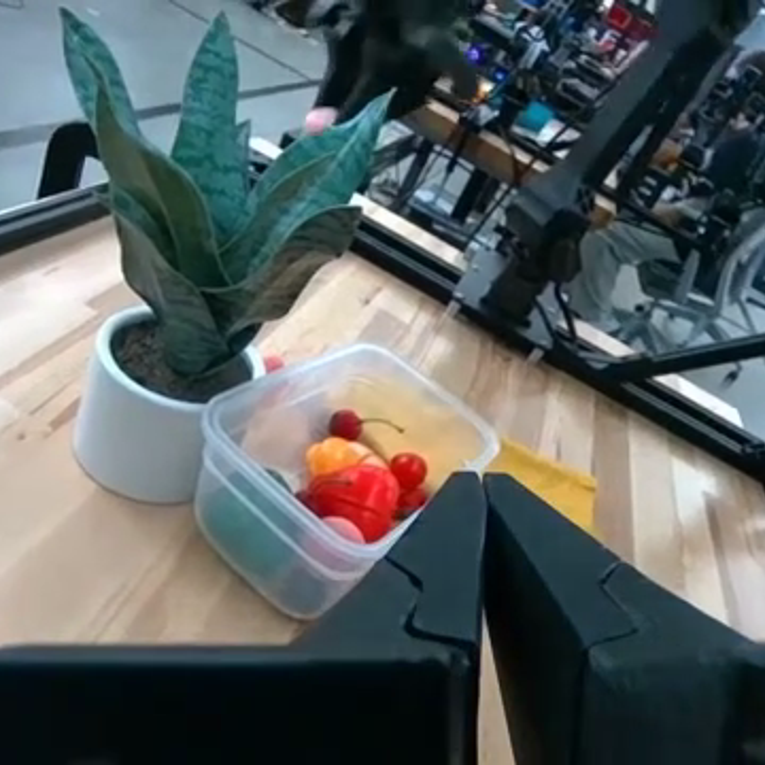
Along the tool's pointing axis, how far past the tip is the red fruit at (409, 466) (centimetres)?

It's 32.0 cm.

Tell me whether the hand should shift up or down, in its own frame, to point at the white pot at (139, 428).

Go down.

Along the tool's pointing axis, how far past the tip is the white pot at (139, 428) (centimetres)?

It's 23.7 cm.

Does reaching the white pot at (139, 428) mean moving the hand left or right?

Left.

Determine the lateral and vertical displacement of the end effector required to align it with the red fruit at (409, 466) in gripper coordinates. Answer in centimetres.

It's 2.5 cm to the left and 15.1 cm down in the gripper's frame.

